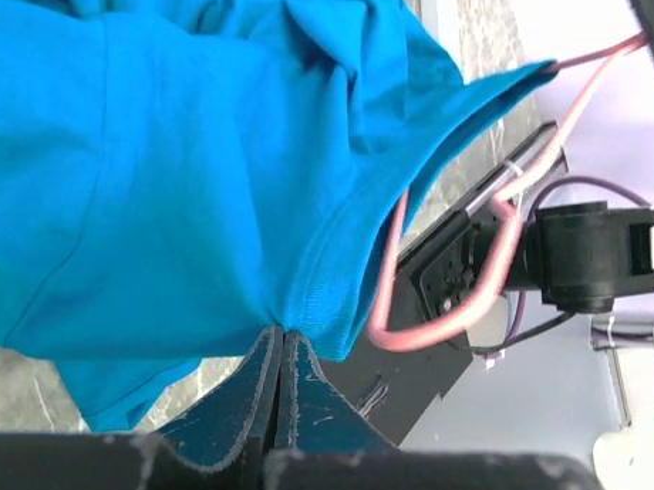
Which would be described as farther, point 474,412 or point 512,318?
point 512,318

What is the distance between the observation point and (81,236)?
0.654 ft

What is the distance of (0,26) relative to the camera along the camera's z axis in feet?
0.606

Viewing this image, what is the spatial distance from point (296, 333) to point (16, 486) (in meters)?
0.110

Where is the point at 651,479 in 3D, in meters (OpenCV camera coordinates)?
(0.428, 0.309, 0.724)

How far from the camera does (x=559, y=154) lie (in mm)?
729

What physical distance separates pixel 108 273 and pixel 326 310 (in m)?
0.084

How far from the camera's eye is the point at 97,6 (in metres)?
0.226

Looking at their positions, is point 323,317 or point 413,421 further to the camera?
point 413,421

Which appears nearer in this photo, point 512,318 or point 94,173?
point 94,173

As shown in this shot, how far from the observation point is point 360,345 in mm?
409

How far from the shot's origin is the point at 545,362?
0.650m

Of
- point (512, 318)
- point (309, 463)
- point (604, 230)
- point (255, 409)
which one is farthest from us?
point (512, 318)

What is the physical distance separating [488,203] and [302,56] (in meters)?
0.336

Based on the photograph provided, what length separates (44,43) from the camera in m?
0.191

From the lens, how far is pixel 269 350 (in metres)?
0.123

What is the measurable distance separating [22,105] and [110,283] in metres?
0.067

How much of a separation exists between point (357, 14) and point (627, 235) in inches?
10.46

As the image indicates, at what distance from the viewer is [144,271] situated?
20.1 cm

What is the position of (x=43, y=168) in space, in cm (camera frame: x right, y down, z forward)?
(-10.0, -2.7, 19.3)

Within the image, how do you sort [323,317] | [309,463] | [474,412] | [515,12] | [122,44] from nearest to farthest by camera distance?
1. [309,463]
2. [323,317]
3. [122,44]
4. [474,412]
5. [515,12]

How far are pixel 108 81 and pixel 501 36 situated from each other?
0.540 meters

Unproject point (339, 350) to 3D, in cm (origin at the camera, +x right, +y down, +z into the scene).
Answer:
(0.4, 3.4, 18.0)
